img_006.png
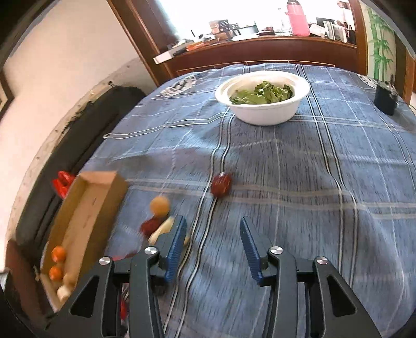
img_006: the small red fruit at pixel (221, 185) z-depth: 17.7 cm
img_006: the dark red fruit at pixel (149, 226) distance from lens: 17.3 cm
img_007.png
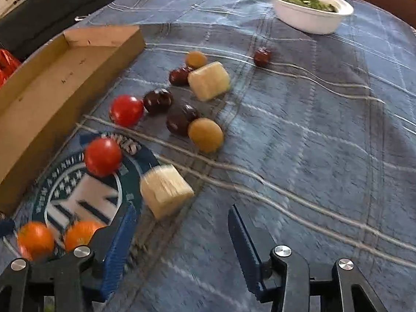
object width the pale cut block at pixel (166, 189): 3.1 cm
